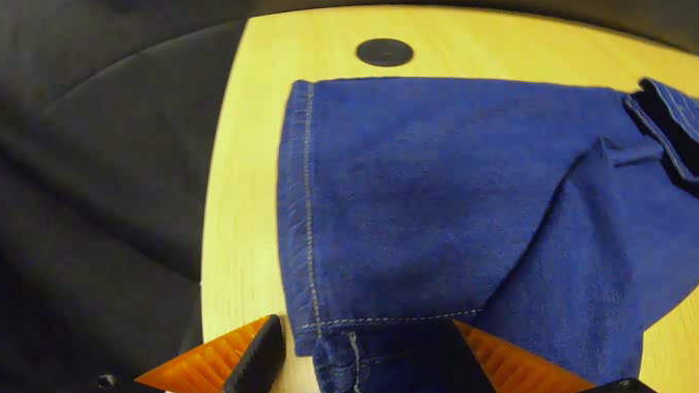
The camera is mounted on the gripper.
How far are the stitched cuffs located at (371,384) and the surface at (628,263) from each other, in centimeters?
15.9
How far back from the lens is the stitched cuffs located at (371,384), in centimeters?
12.6
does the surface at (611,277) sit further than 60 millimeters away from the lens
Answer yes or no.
Yes.
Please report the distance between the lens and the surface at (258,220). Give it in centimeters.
18.5
